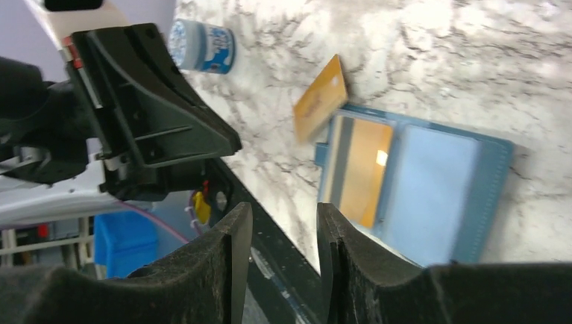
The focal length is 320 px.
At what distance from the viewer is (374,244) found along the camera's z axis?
93 mm

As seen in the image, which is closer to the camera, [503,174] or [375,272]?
[375,272]

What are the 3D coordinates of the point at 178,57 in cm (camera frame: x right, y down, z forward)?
(-14.2, -13.9, 43.7)

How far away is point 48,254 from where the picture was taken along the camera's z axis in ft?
7.287

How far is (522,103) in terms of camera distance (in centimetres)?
18.3

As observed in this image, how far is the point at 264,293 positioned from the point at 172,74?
30.3 centimetres

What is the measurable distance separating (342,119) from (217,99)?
0.283m

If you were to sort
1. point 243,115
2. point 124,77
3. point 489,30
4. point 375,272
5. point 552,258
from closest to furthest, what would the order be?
point 375,272 → point 552,258 → point 489,30 → point 124,77 → point 243,115

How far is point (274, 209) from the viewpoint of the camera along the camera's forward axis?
39.9 cm

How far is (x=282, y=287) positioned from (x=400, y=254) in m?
0.194

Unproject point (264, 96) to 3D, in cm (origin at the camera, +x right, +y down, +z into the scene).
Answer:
(-2.6, -8.0, 40.0)

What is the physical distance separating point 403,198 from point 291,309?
0.713 feet

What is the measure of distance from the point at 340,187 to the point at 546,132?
15.1cm

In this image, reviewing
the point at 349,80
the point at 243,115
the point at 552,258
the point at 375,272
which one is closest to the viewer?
the point at 375,272

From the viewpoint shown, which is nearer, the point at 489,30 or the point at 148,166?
the point at 489,30

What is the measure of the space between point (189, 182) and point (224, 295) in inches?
17.79

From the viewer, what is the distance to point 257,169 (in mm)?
423

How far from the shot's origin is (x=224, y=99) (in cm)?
48.6

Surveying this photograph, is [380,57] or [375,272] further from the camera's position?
[380,57]

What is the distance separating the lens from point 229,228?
0.356 ft

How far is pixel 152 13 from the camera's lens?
0.652m

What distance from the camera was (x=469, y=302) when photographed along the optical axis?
31mm

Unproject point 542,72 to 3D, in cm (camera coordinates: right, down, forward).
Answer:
(14.4, -5.0, 17.4)
